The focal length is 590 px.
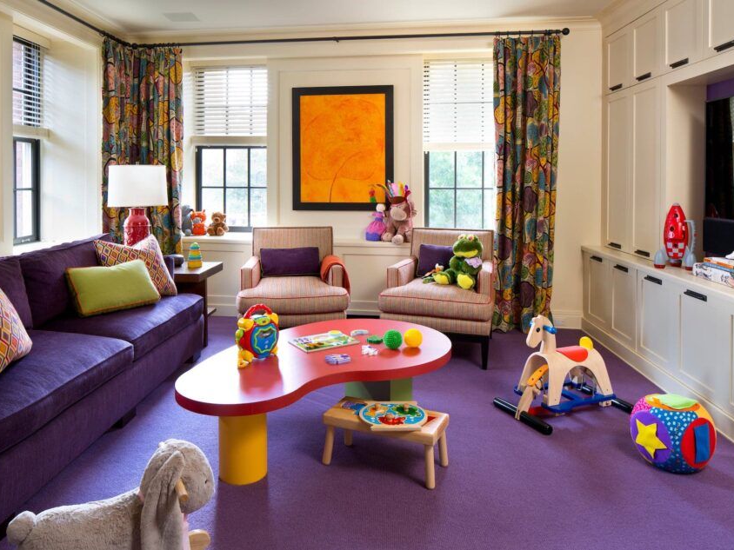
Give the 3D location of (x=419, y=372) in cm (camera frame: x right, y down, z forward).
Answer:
(23, 43, 263)

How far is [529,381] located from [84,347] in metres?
2.13

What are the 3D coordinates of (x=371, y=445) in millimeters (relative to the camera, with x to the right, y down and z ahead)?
(22, 783, 2719)

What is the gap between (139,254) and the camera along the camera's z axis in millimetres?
3675

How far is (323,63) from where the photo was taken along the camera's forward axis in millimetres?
5251

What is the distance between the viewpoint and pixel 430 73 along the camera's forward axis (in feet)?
17.2

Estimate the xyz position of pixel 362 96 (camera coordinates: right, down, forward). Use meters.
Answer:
(-0.04, -1.57, 5.21)

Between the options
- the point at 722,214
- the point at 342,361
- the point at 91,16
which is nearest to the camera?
the point at 342,361

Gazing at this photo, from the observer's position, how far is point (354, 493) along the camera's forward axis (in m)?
2.29

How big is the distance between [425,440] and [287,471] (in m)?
0.61

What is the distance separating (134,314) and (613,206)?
3.59m

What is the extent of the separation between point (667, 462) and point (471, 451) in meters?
0.80

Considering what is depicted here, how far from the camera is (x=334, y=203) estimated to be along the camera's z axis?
5342mm

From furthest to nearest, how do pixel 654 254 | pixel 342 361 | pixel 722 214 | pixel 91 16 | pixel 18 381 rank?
pixel 91 16
pixel 654 254
pixel 722 214
pixel 342 361
pixel 18 381

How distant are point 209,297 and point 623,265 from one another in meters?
3.54

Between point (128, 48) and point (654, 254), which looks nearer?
point (654, 254)

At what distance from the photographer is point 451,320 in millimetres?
3997

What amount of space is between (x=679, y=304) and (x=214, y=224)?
392 cm

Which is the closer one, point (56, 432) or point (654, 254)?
point (56, 432)

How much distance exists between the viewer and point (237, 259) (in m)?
5.41

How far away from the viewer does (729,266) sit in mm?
3037

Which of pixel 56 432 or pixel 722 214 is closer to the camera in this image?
pixel 56 432

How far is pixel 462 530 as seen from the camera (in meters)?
2.04
